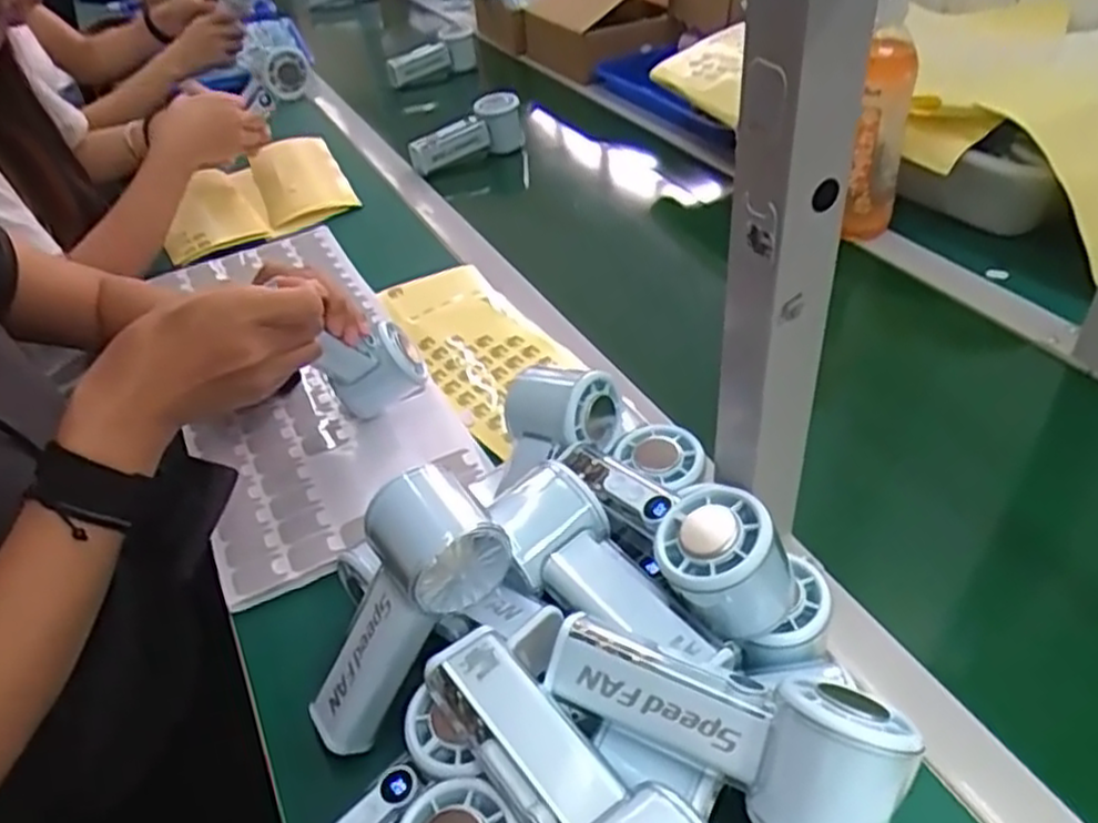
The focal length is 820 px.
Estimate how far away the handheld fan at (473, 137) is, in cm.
101.8
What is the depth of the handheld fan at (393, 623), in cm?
42.5
